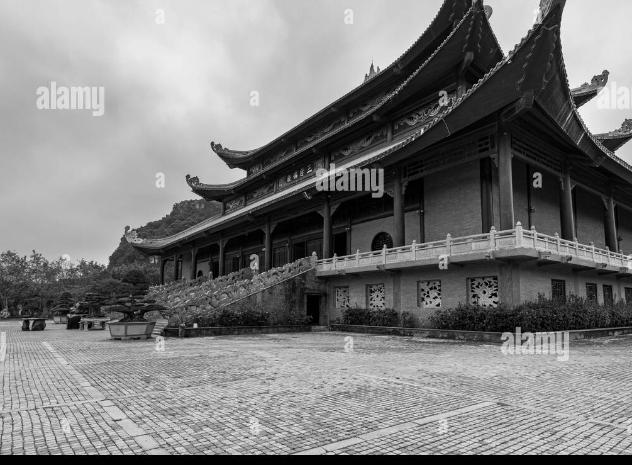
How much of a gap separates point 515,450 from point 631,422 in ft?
5.56

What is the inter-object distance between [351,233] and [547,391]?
59.6 feet

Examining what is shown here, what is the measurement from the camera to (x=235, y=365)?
864 centimetres

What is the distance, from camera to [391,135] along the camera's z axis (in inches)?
892

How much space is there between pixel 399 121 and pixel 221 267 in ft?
58.2

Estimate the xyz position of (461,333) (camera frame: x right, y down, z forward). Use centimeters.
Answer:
(462, 321, 1444)

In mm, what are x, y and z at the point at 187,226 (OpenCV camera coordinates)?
(-19123, -930, 70087)

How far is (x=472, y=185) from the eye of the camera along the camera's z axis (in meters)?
17.5

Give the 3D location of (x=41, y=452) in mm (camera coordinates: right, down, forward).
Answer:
(-2102, 1680, 3781)

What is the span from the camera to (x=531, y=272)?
1483 cm

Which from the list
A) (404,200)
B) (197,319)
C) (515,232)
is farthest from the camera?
(404,200)

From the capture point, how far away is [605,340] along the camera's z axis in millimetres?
14318

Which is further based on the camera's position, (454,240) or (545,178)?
(545,178)

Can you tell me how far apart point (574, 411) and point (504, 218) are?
1114cm

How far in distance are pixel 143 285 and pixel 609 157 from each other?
19.8 m

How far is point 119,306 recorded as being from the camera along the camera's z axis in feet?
53.6

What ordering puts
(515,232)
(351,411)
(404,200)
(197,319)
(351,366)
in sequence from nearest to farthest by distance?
(351,411), (351,366), (515,232), (197,319), (404,200)

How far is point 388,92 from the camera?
968 inches

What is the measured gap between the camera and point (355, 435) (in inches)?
159

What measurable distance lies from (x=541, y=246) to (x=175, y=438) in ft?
43.2

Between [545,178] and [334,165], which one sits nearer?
[545,178]

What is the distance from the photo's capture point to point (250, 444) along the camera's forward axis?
151 inches

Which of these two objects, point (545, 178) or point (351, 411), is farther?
point (545, 178)
